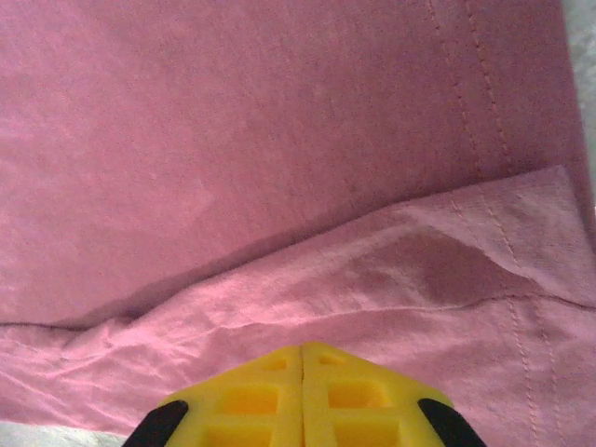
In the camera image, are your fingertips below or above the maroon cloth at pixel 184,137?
Below.

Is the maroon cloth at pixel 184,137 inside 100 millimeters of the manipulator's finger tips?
Yes.

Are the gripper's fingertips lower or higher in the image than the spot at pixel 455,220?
Lower.

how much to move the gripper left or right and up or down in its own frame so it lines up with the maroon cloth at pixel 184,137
36 millimeters to the left, then 48 millimeters up.

